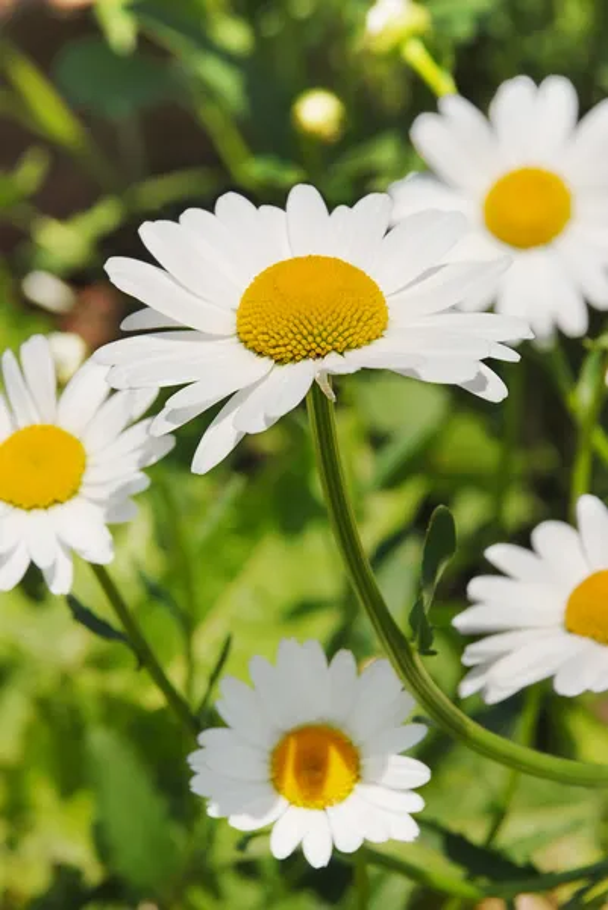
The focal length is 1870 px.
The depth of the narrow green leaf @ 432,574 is 0.290 metres.
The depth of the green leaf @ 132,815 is 0.408 metres.
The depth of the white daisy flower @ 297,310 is 0.278 metres.
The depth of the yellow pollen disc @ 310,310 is 0.277 metres.
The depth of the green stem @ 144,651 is 0.327 metres.
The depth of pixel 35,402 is 0.335 metres.
